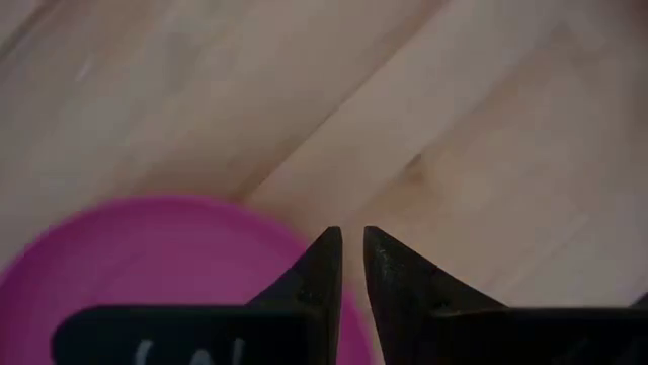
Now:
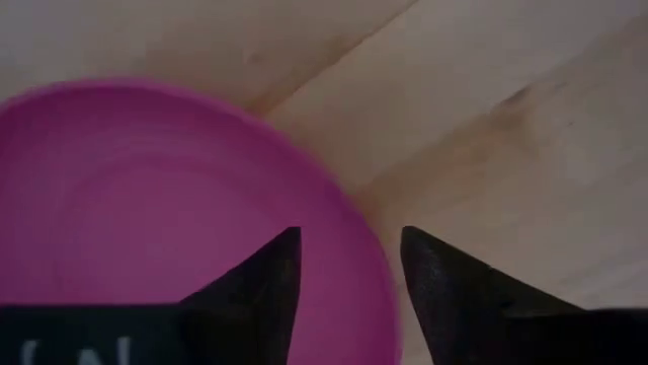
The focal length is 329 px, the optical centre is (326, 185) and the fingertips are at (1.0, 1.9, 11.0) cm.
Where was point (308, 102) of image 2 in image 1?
[276, 185]
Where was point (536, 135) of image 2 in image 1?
[438, 183]
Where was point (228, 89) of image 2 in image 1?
[216, 187]
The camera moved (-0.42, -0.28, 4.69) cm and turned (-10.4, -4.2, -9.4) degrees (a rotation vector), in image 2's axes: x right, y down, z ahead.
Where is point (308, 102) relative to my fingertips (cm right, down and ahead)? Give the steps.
Same point in image 1: (276, 185)
Lens distortion: small
With the camera's turn undone = (276, 185) rotated by (10.4, 4.2, 9.4) degrees = (305, 119)
Parallax in y = 119 − 102 = 17 px
Pixels from centre = 119 − 185 = -66 px
Depth = (focal length × move down − pixels from centre × move ahead) / parallax = (329 × (-0.28) − (-66) × 4.69) / 17 = (-92.12 − (-309.54)) / 17 = 217.42 / 17 = 12.8 cm
Right of the camera = (x − centre x) × depth / focal length = (308 − 326) × 12.8 / 329 = -0.7 cm
Down from the camera = (y − centre y) × depth / focal length = (102 − 185) × 12.8 / 329 = -3.2 cm
Offset = (right, down, depth) − fingertips = (-0.7, -3.2, 12.8) − (1.0, 1.9, 11.0) = (-1.7, -5.1, 1.8) cm
Between the fingers? no
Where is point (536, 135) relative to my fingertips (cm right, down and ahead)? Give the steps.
Same point in image 1: (438, 183)
Lens distortion: small
With the camera's turn undone = (438, 183) rotated by (10.4, 4.2, 9.4) degrees = (471, 143)
Parallax in x = 471 − 536 = -65 px
Pixels from centre = 471 − 326 = 145 px
Depth = (focal length × move right − pixels from centre × move ahead) / parallax = (329 × (-0.42) − 145 × 4.69) / (-65) = (-138.18 − 680.05) / (-65) = -818.23 / (-65) = 12.6 cm
Right of the camera = (x − centre x) × depth / focal length = (536 − 326) × 12.6 / 329 = 8.0 cm
Down from the camera = (y − centre y) × depth / focal length = (135 − 185) × 12.6 / 329 = -1.9 cm
Offset = (right, down, depth) − fingertips = (8.0, -1.9, 12.6) − (1.0, 1.9, 11.0) = (7.0, -3.8, 1.6) cm
Between the fingers? no
